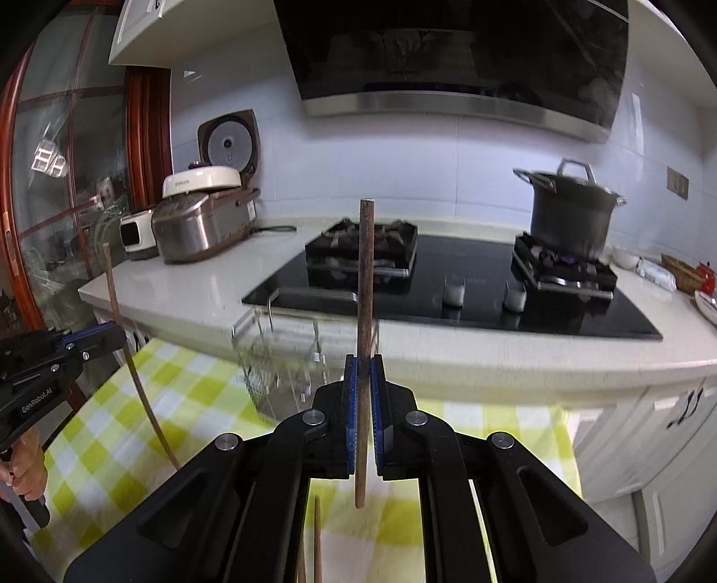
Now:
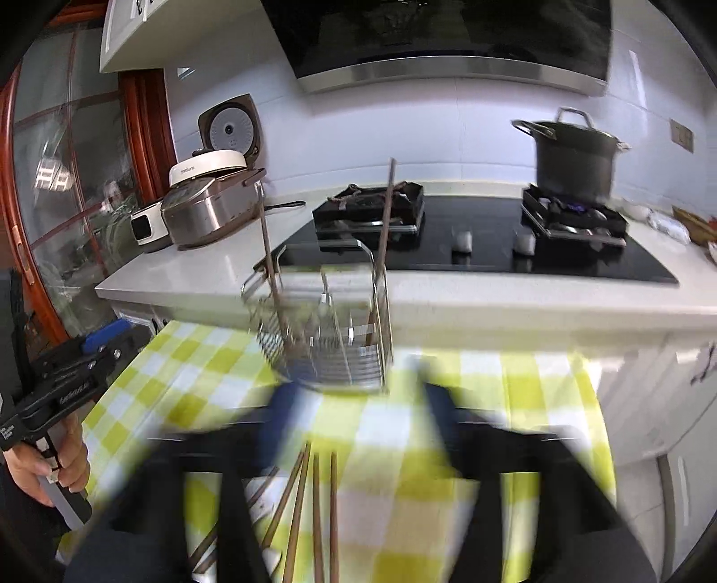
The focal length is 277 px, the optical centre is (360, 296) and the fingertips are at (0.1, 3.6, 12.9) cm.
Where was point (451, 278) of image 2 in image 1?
[440, 333]
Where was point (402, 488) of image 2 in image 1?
[383, 533]
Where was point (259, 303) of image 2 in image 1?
[249, 351]
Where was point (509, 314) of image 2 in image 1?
[495, 372]
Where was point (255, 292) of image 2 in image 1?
[246, 335]
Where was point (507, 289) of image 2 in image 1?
[494, 347]
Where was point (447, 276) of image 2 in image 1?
[436, 329]
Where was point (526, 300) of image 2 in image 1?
[511, 359]
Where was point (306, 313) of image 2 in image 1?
[296, 364]
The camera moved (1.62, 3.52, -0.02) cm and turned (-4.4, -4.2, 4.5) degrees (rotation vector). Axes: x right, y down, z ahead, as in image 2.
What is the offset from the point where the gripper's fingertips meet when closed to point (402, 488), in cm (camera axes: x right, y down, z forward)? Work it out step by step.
In image 1: (383, 533)
Lens distortion: too large to triangulate
Depth ≈ 22.1 cm
Right of the camera ≈ 4.1 cm
Down from the camera ≈ 18.7 cm
From the fingertips = (right, down, depth) − fingertips = (4.1, 18.7, 22.1) − (0.1, 3.6, 12.9) = (4.0, 15.1, 9.2) cm
Between the fingers? no
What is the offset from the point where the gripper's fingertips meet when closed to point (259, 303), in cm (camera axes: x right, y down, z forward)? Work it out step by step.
In image 1: (249, 351)
Lens distortion: too large to triangulate
Depth ≈ 27.6 cm
Right of the camera ≈ -10.6 cm
Down from the camera ≈ 0.8 cm
From the fingertips = (right, down, depth) − fingertips = (-10.6, 0.8, 27.6) − (0.1, 3.6, 12.9) = (-10.7, -2.8, 14.7) cm
Between the fingers? no
